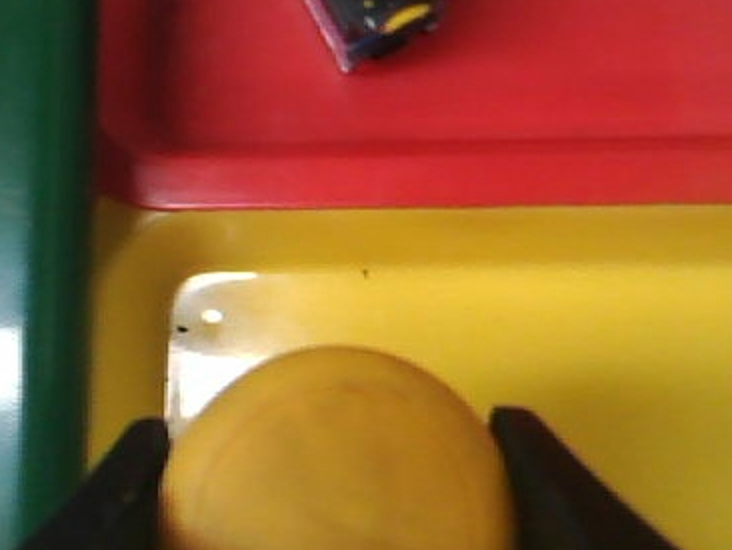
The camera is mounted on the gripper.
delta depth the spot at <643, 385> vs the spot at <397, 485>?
Approximately 6.7 in

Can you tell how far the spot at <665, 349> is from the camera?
Approximately 10.6 in

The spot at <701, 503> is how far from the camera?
Approximately 10.4 in

